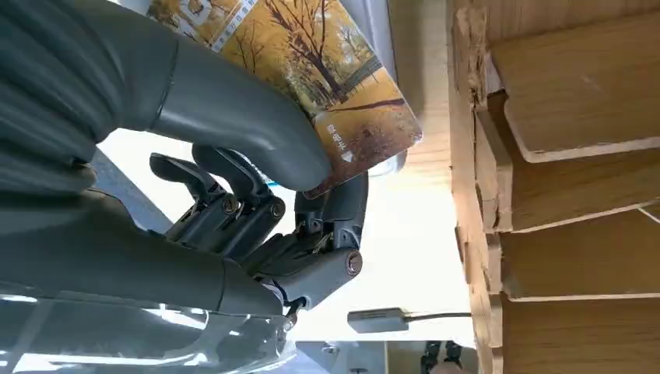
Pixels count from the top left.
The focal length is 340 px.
The distance between the camera and the spot at (x=587, y=114) comes out to 9.0 cm.
Looking through the camera, the spot at (x=531, y=129) is about 9.1 cm away.
As far as I can tell, the spot at (x=339, y=202) is 13.4 cm from the camera.
